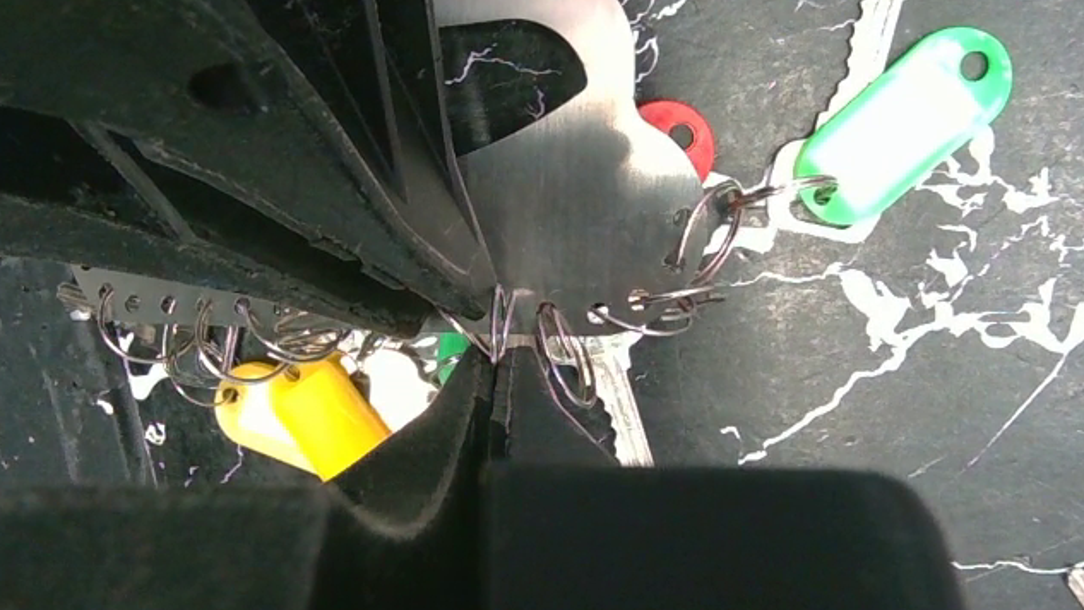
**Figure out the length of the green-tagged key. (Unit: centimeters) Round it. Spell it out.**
Five centimetres

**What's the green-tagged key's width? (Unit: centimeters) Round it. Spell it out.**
Two centimetres

